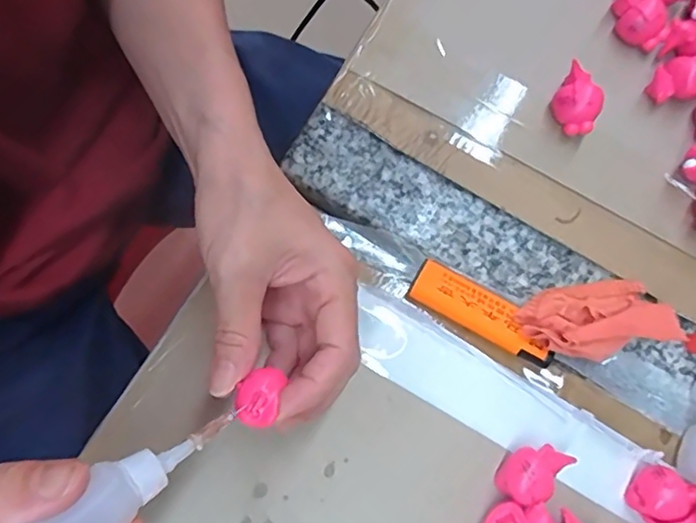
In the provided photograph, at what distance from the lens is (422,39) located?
0.343 meters

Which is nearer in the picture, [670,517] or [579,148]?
[670,517]

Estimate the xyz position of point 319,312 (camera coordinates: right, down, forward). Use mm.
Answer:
(-12, 23, 259)

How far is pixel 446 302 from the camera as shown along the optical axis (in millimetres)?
309

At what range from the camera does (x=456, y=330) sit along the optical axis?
311mm

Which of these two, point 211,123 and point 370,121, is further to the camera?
point 370,121

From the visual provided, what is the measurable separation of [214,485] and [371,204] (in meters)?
0.167

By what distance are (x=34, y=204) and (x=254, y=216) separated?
191mm

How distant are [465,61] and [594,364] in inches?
7.23

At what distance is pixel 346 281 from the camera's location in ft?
0.850

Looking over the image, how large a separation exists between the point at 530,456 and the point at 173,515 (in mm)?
173

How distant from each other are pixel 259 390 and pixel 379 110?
173mm

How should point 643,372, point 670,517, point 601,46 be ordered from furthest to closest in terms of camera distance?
point 601,46, point 643,372, point 670,517

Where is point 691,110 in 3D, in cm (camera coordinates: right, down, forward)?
(19.6, -8.6, 33.5)

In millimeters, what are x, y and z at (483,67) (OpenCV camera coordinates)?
(78, -112, 340)

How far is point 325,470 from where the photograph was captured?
29.3 centimetres

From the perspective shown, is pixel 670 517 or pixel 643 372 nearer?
pixel 670 517

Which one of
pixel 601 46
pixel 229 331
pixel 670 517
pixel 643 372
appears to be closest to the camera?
pixel 229 331

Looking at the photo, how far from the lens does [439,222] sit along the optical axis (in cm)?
32.7

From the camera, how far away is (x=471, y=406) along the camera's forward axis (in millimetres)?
301

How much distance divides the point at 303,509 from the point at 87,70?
27.1 cm

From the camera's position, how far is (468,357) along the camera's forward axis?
307 millimetres

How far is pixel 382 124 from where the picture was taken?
33.0cm
